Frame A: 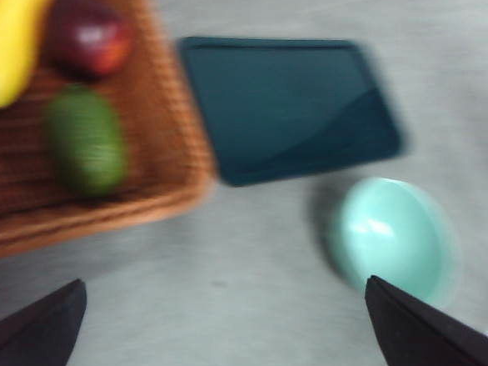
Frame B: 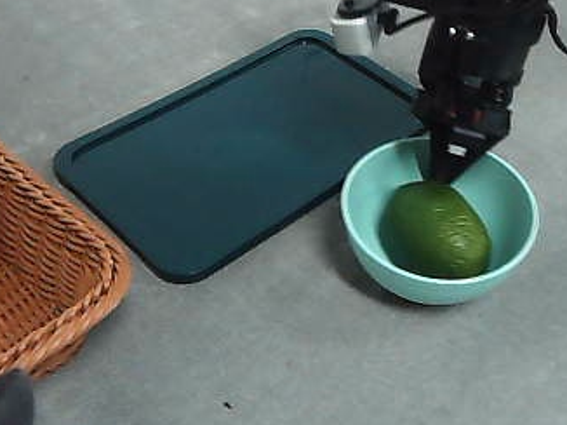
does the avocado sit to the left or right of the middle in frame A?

left

